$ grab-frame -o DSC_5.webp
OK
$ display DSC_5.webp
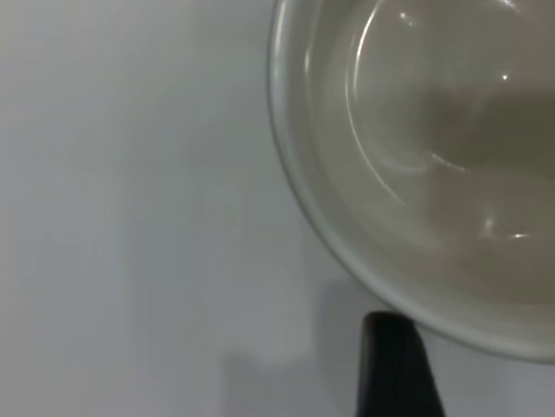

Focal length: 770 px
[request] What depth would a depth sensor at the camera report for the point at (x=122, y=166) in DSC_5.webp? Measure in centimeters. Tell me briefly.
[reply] The point at (x=122, y=166) in DSC_5.webp sits about 21.8 cm away.
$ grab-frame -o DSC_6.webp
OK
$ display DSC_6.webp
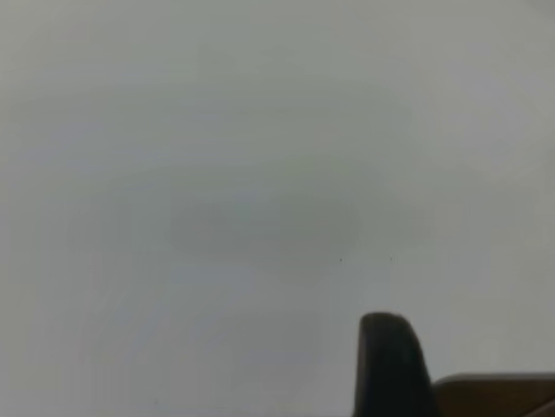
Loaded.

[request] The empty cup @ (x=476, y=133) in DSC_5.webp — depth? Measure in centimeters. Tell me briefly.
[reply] It's about 19.6 cm away.
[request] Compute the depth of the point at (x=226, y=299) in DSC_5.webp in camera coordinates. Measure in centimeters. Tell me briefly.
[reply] 21.6 cm from the camera.
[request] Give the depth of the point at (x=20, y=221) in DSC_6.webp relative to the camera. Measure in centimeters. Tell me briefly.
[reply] I'd say 50.2 cm.
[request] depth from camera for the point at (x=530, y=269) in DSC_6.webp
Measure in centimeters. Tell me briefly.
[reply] About 49.6 cm.
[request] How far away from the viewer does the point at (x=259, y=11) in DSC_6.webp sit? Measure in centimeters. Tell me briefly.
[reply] Maybe 56.7 cm.
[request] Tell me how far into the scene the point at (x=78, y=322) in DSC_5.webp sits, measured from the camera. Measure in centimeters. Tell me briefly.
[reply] Roughly 22.6 cm.
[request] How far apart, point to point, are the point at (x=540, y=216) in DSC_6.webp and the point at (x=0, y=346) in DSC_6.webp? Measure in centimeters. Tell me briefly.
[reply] I'd say 35.2 cm.
